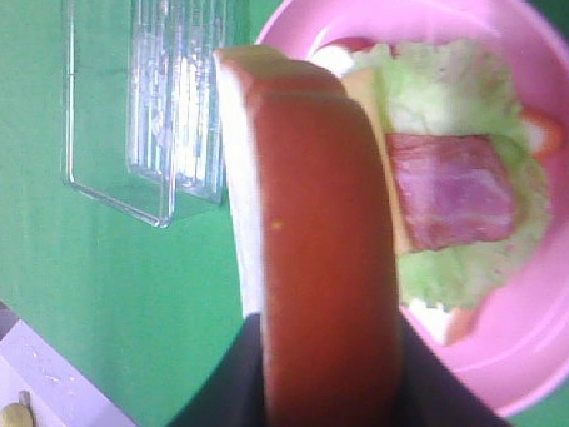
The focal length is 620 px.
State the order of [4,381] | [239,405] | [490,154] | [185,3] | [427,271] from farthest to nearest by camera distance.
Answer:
[4,381]
[185,3]
[427,271]
[490,154]
[239,405]

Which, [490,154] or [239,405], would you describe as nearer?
[239,405]

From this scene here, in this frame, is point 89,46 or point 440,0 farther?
point 89,46

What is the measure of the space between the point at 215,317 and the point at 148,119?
153 mm

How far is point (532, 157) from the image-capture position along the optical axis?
0.765 ft

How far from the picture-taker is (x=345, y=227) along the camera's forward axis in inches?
3.32

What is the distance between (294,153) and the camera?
0.08 meters

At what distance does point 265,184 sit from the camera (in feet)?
0.27

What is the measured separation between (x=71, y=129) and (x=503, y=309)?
32.7 centimetres

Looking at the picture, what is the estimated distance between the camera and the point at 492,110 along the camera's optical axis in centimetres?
24.2

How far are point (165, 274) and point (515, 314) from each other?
279 mm

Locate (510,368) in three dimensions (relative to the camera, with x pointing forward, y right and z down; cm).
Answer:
(26.2, 9.5, 6.5)

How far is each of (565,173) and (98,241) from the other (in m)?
0.41

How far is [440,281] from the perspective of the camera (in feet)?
0.87

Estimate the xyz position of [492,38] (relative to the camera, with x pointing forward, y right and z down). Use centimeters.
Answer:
(25.8, 8.7, -7.3)

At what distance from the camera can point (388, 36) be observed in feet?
0.98

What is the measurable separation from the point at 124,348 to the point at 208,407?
470 millimetres

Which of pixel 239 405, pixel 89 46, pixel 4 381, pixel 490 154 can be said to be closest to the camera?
pixel 239 405

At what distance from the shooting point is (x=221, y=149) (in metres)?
0.40

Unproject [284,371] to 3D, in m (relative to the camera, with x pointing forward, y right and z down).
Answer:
(0.085, 0.000, 0.021)

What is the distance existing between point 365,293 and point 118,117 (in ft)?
1.42

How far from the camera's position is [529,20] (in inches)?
8.74
